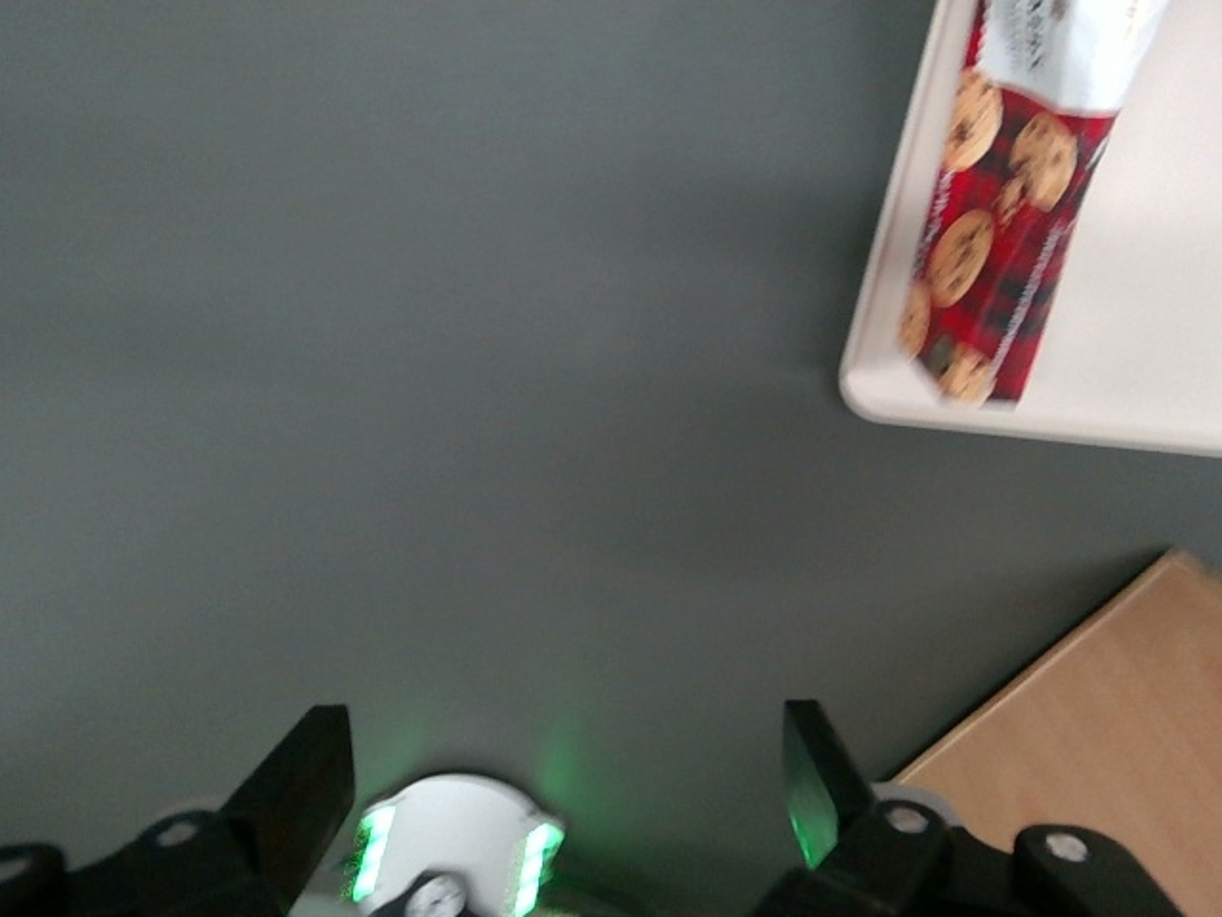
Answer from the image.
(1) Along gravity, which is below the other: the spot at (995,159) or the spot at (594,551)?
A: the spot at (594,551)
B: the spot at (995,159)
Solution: A
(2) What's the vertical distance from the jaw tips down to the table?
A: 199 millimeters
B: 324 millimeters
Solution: B
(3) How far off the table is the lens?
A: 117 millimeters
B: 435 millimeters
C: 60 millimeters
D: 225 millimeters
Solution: B
